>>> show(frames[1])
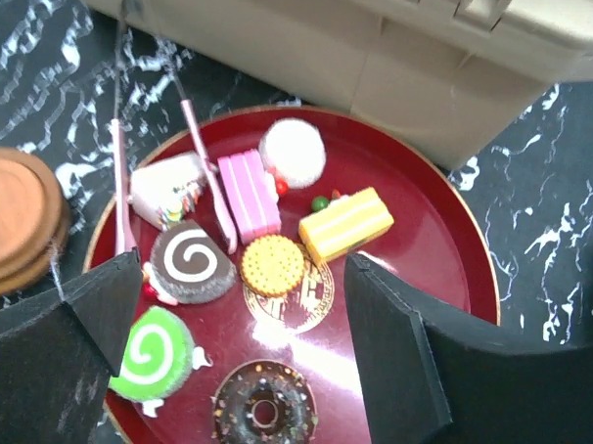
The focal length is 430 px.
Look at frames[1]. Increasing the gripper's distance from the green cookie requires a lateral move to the right.
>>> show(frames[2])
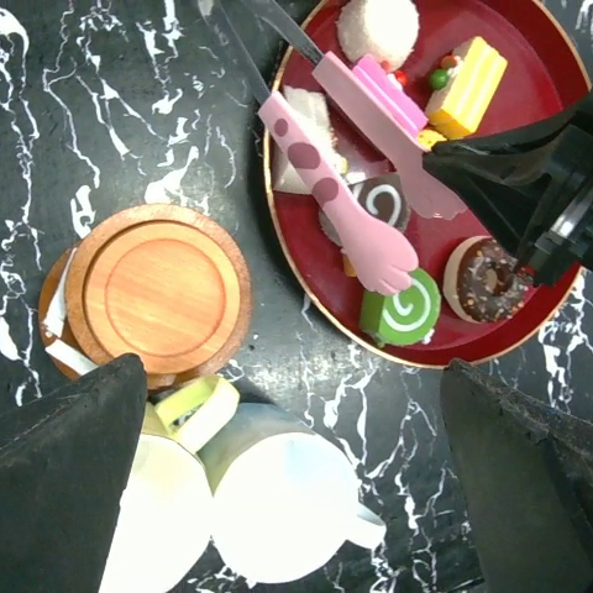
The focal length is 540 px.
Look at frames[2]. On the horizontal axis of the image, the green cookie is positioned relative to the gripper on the right.
